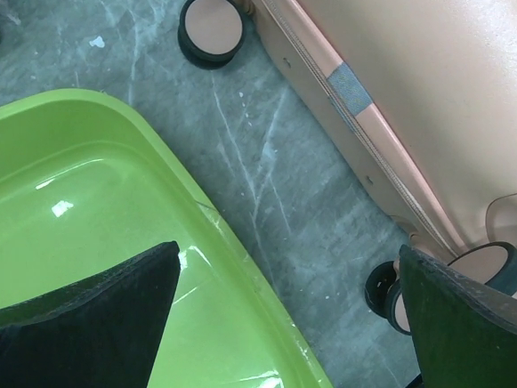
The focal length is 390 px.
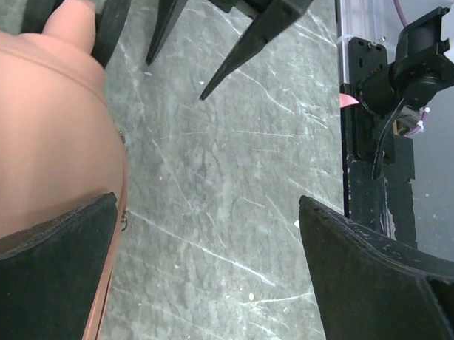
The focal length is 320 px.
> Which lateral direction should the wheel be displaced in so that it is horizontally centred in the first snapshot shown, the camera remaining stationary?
Left
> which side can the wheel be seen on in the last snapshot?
Left
